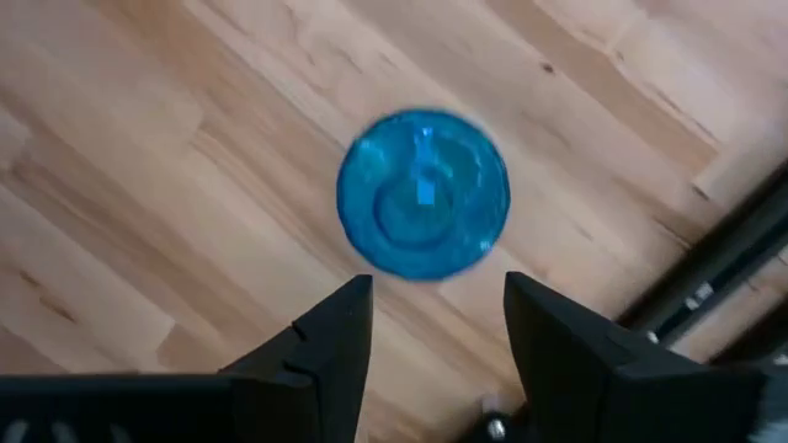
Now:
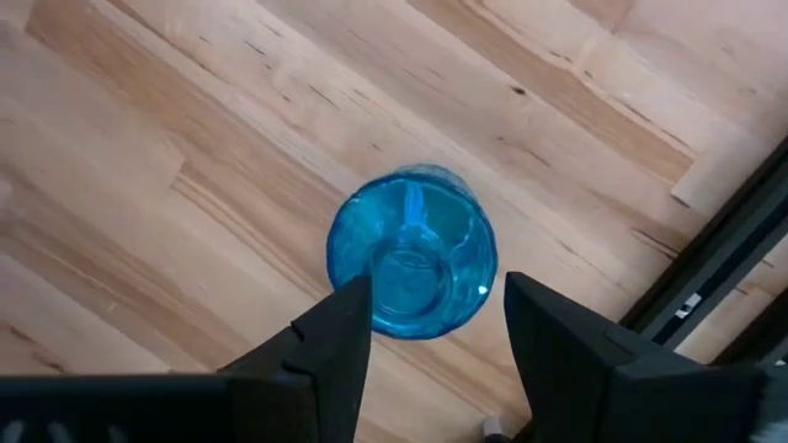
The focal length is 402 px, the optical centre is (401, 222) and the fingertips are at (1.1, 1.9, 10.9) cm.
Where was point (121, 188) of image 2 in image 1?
[140, 142]
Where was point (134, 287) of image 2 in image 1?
[147, 241]
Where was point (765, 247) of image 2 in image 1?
[779, 245]
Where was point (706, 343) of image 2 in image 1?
[711, 337]
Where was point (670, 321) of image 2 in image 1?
[678, 311]
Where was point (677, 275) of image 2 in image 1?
[689, 266]
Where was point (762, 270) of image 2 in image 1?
[776, 267]
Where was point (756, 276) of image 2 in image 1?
[769, 273]
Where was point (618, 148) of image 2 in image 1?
[643, 134]
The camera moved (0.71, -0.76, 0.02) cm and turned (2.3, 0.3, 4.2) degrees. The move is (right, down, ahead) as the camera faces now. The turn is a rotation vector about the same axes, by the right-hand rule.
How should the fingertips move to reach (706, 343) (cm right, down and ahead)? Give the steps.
In image 1: (711, 337)
Lens distortion: small, but the shift is too small to rely on once the turn is undone
Depth ~ 21.2 cm
Right of the camera ~ 16.3 cm
Down from the camera ~ 6.5 cm
From the fingertips = (right, down, depth) - fingertips = (16.3, 6.5, 21.2) - (1.1, 1.9, 10.9) = (15.2, 4.6, 10.3) cm
Between the fingers? no
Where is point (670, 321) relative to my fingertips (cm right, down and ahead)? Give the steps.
In image 1: (678, 311)
Lens distortion: small
With the camera's turn undone = (678, 311) rotated by (-2.3, -0.3, -4.2) degrees = (684, 307)
Parallax in x = 684 - 670 = 14 px
Pixels from centre = 684 - 401 = 283 px
Depth = (focal length * move right - pixels from centre * move ahead) / parallax = (402 * 0.71 - 283 * 0.02) / 14 = (285.42 - 5.66) / 14 = 279.76 / 14 = 20.0 cm
Right of the camera ~ 13.6 cm
Down from the camera ~ 5.0 cm
From the fingertips = (right, down, depth) - fingertips = (13.6, 5.0, 20.0) - (1.1, 1.9, 10.9) = (12.5, 3.1, 9.1) cm
Between the fingers? no
